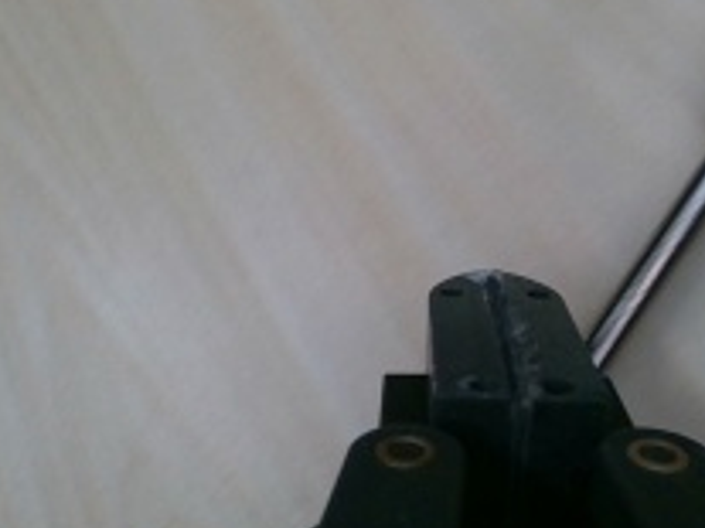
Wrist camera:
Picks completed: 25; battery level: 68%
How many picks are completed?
25 picks have been completed.
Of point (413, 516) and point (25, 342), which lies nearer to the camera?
point (413, 516)
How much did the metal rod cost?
Can't tell from the photo
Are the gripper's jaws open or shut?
Shut
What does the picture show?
A dark robot gripper is seen over a pale, wood-grained surface, with a shiny metal rod at the right.
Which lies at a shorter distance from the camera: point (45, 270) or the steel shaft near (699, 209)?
the steel shaft near (699, 209)
